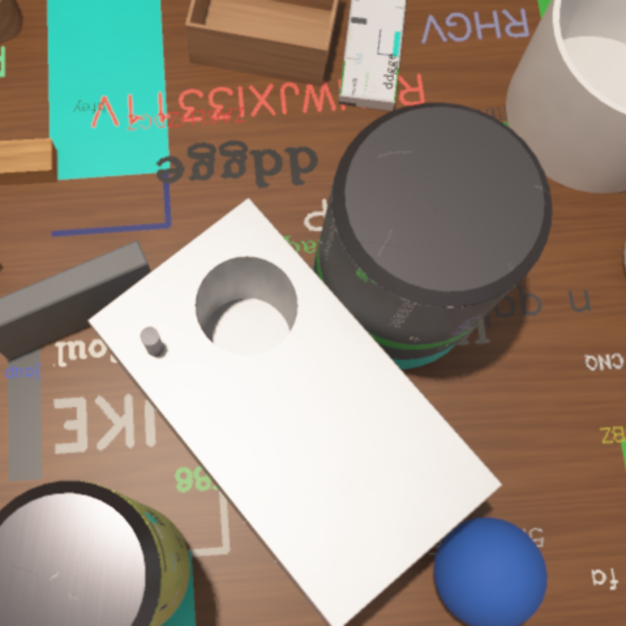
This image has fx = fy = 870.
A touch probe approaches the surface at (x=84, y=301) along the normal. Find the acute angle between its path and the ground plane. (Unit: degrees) 0
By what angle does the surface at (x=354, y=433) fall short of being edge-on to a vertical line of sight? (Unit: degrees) 90
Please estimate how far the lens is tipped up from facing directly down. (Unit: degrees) 16
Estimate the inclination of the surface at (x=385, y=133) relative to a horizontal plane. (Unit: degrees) 1
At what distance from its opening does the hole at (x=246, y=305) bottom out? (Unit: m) 0.06
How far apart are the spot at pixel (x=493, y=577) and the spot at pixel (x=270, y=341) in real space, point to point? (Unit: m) 0.13
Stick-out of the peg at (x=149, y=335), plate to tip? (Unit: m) 0.02
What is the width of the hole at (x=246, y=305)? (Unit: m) 0.04
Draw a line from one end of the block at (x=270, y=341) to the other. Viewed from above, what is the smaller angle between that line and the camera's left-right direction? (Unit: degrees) 49
